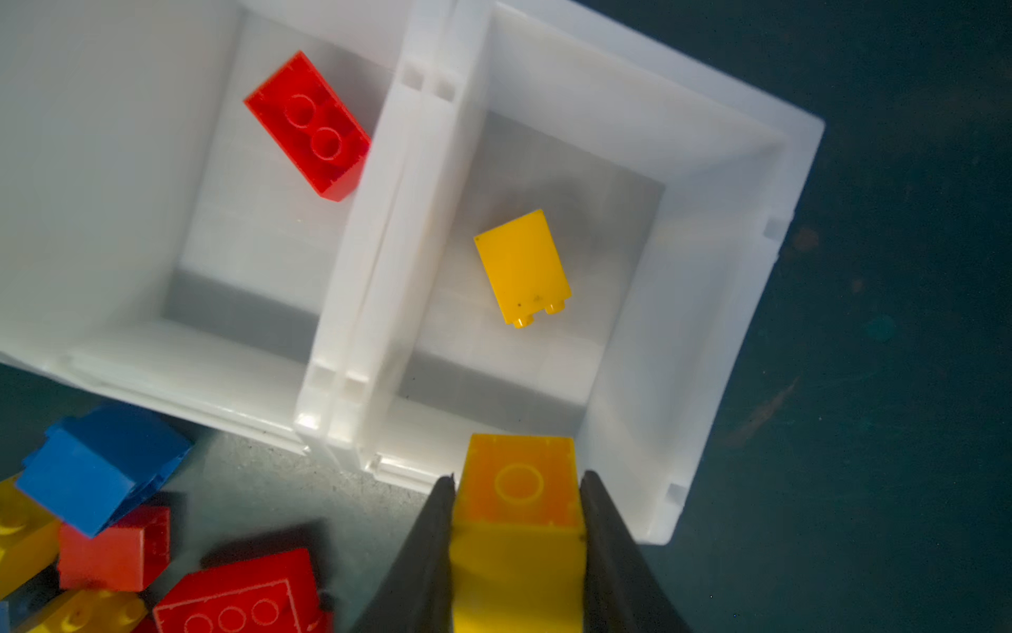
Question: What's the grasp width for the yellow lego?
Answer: Approximately 32 mm.

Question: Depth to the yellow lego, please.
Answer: The depth is 158 mm.

